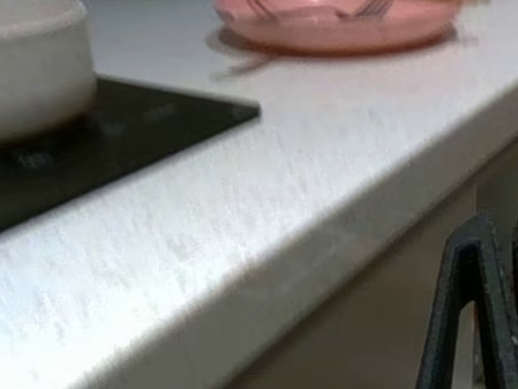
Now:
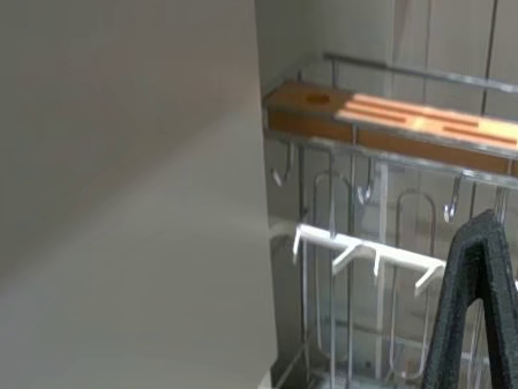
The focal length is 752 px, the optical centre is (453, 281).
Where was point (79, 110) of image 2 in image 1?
[368, 379]
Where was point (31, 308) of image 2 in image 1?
out of view
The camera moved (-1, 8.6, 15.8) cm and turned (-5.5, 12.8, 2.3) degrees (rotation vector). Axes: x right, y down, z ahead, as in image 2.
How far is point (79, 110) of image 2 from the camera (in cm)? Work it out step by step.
Match in image 1: (368, 379)
Lens distortion: small
Corrected for the turn = (368, 379) rotated by (5.5, -12.8, -2.3) degrees = (195, 316)
Disparity in y = 316 − 110 = 206 px
Pixels from centre = 316 − 281 = 35 px
Depth = (focal length × move down − pixels from centre × move ahead) / disparity = (752 × 8.6 − 35 × 15.8) / 206 = (6467.2 − 553) / 206 = 5914.2 / 206 = 28.7 cm
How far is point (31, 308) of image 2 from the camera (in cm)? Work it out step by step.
Match in image 1: out of view, so can't triangulate
Depth ≈ 28.6 cm
